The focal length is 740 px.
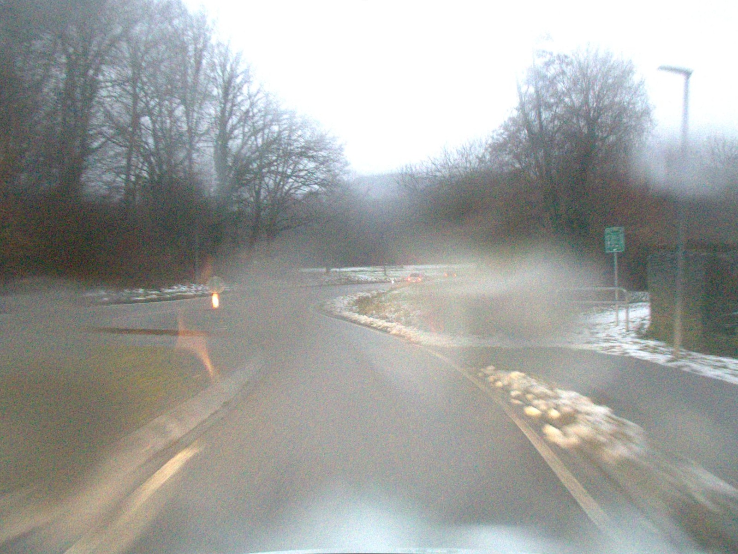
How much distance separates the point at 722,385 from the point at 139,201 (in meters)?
42.7

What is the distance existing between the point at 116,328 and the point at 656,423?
44.6 feet

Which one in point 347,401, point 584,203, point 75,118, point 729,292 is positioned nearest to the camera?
point 347,401

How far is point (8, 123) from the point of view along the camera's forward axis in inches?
1383

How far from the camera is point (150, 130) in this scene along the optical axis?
5082 centimetres

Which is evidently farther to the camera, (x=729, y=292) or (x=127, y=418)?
(x=729, y=292)

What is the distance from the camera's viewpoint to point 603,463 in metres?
6.42

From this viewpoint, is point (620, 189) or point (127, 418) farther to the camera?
point (620, 189)

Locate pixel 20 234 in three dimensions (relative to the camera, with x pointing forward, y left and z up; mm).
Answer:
(33294, 15625, 1819)

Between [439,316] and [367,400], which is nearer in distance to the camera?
[367,400]

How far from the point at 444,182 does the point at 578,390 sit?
3872 cm

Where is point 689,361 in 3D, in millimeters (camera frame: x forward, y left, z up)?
(12506, -5355, -1351)

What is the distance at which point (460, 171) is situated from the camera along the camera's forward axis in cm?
4833

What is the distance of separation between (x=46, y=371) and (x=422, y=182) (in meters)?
39.4

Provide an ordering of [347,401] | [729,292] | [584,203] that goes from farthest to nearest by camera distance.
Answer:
[584,203]
[729,292]
[347,401]

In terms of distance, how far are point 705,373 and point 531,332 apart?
24.3ft

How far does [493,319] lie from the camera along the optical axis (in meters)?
24.1

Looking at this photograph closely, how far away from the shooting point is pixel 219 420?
7839 mm

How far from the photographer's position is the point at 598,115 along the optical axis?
1474 inches

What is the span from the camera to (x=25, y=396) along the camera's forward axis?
814cm

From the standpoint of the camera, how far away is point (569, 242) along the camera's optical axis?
116ft

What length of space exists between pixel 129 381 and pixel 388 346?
28.3ft

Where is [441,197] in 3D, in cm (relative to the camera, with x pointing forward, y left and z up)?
(4880, -476, 496)
